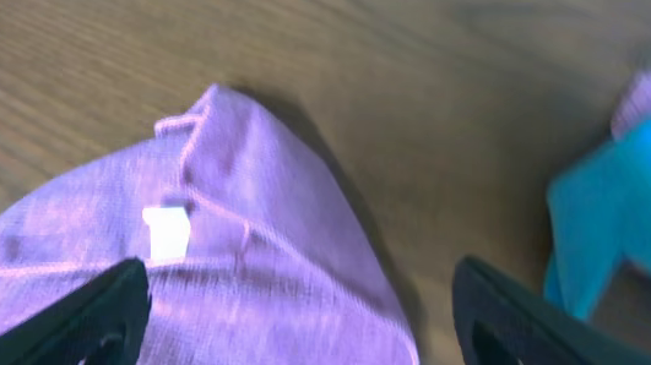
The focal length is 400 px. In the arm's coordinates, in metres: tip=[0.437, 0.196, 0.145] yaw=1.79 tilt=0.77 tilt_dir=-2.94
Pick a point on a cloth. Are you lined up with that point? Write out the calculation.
Cloth: at (275, 297)
Spot straight below the gripper: (290, 285)
Error right in the picture: about -0.009 m
Error up in the picture: about -0.006 m
Picture right, in the arm's axes = (cos(yaw), sin(yaw)) = (cos(1.79), sin(1.79)) = (-0.217, 0.976)
Picture up, in the arm's axes = (-sin(yaw), cos(yaw)) = (-0.976, -0.217)
Move = error right * picture right + error up * picture up = -0.009 * (-0.217, 0.976) + (-0.006) * (-0.976, -0.217) = (0.008, -0.007) m
Goal = tip + move = (0.437, 0.196) + (0.008, -0.007) = (0.445, 0.189) m
Distance to move = sqrt(0.008^2 + (-0.007)^2) = 0.011 m
Lined up (within 0.02 m)? 0.011 < 0.02, so yes
